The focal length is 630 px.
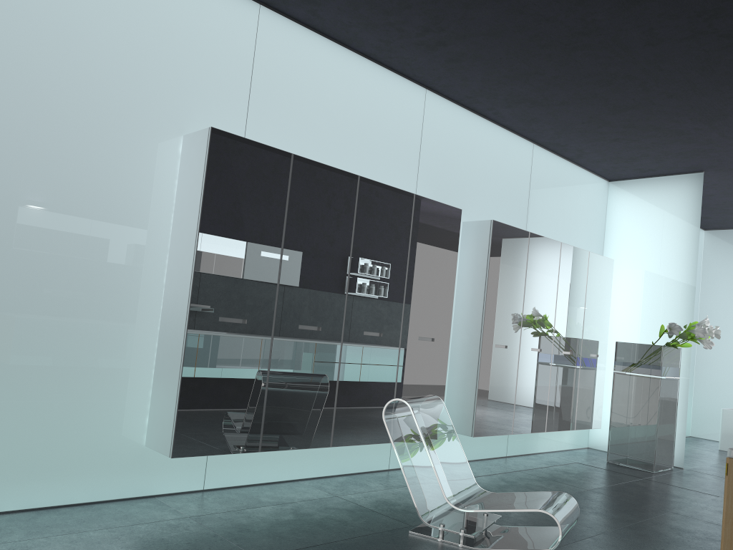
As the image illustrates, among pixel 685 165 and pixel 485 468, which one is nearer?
pixel 485 468

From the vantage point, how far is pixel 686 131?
269 inches

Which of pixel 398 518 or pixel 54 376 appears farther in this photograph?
pixel 398 518

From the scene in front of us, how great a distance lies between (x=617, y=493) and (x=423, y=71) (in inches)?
175

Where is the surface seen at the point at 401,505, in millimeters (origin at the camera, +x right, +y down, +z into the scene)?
(269, 1674, 4911)

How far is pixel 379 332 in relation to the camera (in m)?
5.41

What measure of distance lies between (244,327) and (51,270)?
4.22 ft

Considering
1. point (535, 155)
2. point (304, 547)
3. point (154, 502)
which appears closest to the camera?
point (304, 547)

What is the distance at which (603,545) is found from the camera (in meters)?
4.41

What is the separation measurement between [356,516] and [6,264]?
2.81m

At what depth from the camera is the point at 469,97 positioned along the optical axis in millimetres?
6501

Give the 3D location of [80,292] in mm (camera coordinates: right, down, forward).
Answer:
(-1849, 24, 4103)

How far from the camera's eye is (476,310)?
6520 millimetres

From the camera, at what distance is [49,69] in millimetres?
3944

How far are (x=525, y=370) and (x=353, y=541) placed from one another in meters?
3.58

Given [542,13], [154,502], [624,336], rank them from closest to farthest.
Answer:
[154,502] → [542,13] → [624,336]

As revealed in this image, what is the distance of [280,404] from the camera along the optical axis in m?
4.72

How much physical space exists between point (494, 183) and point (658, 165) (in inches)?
98.5

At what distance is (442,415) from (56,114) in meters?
3.31

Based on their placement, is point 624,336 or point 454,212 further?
point 624,336

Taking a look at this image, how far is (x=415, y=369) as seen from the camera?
18.8 feet

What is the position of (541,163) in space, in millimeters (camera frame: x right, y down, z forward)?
(2163, -1547, 7843)

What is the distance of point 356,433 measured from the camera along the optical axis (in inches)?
207
